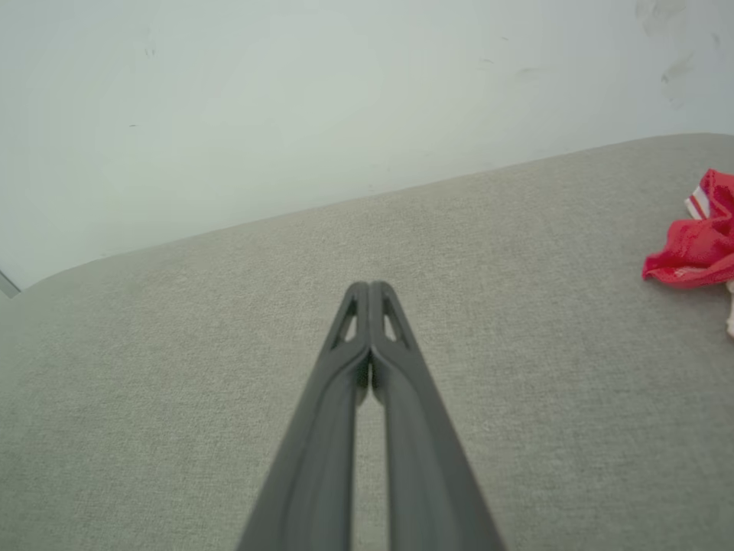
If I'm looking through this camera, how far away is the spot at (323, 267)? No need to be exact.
15 inches

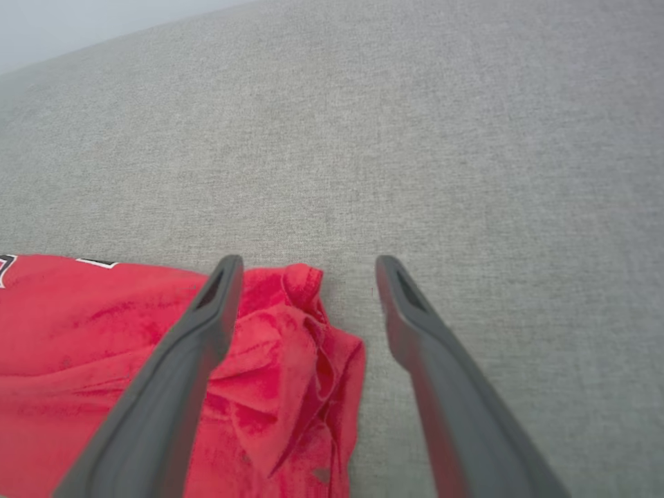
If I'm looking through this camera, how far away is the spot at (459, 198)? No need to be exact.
7 inches

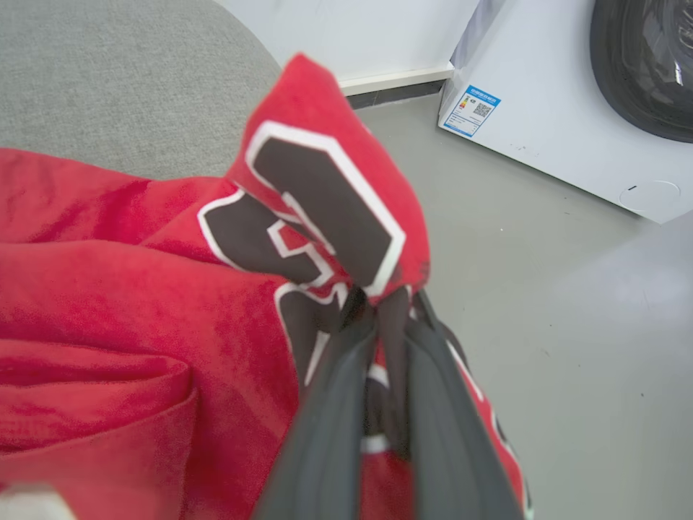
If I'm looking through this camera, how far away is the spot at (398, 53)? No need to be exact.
25 inches

